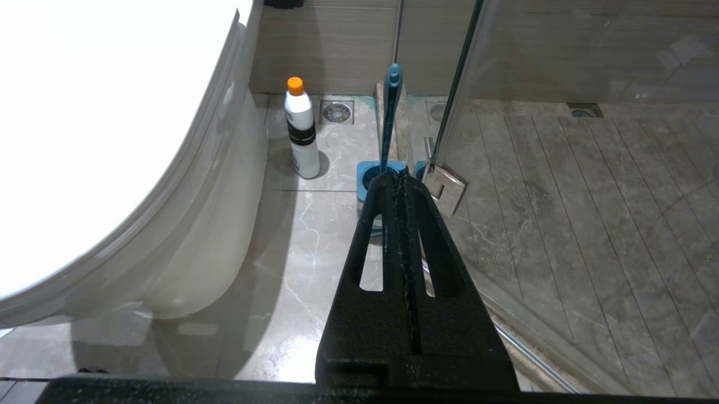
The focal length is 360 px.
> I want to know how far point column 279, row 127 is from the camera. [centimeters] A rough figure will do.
Roughly 105 centimeters.
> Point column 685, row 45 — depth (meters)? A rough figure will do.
Close to 0.28 meters.
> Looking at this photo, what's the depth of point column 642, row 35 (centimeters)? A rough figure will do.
29 centimeters.
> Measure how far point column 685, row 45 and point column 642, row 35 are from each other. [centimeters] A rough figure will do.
Around 3 centimeters, point to point.
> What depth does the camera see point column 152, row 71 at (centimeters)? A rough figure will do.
It's about 51 centimeters away.
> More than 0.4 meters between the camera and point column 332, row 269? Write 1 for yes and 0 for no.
1
